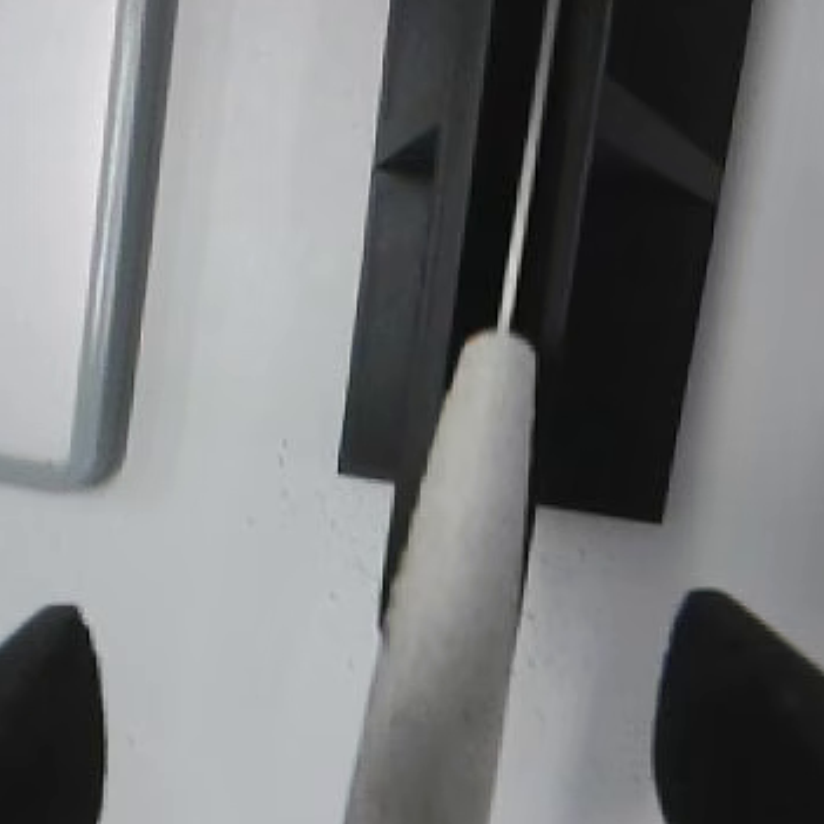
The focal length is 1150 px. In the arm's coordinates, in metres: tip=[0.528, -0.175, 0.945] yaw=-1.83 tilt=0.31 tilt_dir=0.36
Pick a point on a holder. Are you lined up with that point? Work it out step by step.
Holder: at (637, 214)
Where the gripper would land: (401, 653)
Gap right in the picture ≈ 0.032 m
Gap up in the picture ≈ 0.053 m
Picture right, in the arm's axes = (cos(yaw), sin(yaw)) = (cos(-1.83), sin(-1.83)) = (-0.256, -0.967)
Picture up, in the arm's axes = (-sin(yaw), cos(yaw)) = (0.967, -0.256)
Move = gap right × picture right + gap up × picture up = 0.032 × (-0.256, -0.967) + 0.053 × (0.967, -0.256) = (0.043, -0.045) m
New position = tip + move = (0.528, -0.175) + (0.043, -0.045) = (0.571, -0.220) m
Distance to move = √(0.043² + (-0.045)²) = 0.062 m
Lined up (within 0.02 m)? 0.062 ≥ 0.02, so no
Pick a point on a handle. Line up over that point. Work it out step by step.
Handle: at (449, 684)
Where the gripper would land: (401, 653)
Gap right in the picture ≈ 0.005 m
Gap up in the picture ≈ -0.003 m
Picture right, in the arm's axes = (cos(yaw), sin(yaw)) = (cos(-1.83), sin(-1.83)) = (-0.256, -0.967)
Picture up, in the arm's axes = (-sin(yaw), cos(yaw)) = (0.967, -0.256)
Move = gap right × picture right + gap up × picture up = 0.005 × (-0.256, -0.967) + (-0.003) × (0.967, -0.256) = (-0.004, -0.004) m
New position = tip + move = (0.528, -0.175) + (-0.004, -0.004) = (0.524, -0.179) m
Distance to move = √((-0.004)² + (-0.004)²) = 0.006 m
Already lined up (within 0.02 m)? 0.006 < 0.02, so yes
